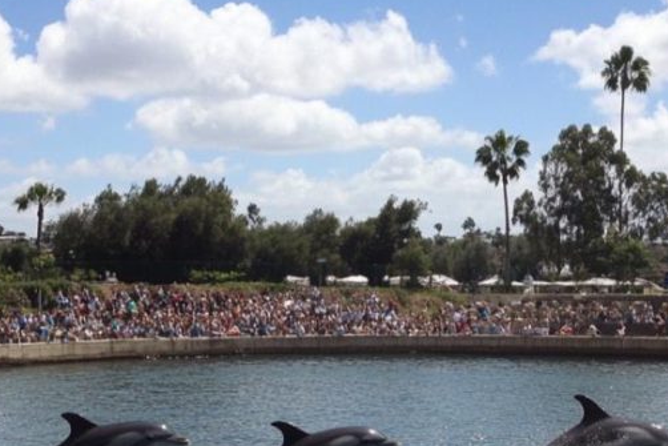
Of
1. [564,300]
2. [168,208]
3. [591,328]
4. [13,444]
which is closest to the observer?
[13,444]

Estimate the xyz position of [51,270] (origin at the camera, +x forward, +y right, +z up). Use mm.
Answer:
(63000, -16030, -2727)

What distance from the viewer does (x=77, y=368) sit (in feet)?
129

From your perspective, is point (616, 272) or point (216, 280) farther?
point (616, 272)

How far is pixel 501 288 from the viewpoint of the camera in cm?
7106

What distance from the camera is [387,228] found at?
78.2m

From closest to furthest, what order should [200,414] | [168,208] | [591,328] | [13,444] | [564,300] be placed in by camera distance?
[13,444] < [200,414] < [591,328] < [564,300] < [168,208]

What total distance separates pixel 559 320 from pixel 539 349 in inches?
200

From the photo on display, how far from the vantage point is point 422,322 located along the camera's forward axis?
51.7 meters

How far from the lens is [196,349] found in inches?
1762

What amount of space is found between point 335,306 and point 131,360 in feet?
43.7

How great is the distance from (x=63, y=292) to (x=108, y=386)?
57.7 ft

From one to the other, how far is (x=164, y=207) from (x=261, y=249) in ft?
26.4

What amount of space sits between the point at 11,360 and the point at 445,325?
760 inches

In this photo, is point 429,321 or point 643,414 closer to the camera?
point 643,414

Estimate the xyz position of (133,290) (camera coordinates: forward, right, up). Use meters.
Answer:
(52.63, -9.50, -3.23)

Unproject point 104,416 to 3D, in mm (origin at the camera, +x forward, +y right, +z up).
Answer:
(26684, -5529, -4653)

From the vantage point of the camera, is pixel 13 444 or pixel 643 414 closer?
pixel 13 444

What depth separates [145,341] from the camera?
1731 inches

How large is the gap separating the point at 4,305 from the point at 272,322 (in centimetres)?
1164

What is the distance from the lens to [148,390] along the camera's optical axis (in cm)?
3220

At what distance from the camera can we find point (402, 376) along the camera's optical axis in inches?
1473

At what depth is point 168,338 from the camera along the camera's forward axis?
4459 centimetres
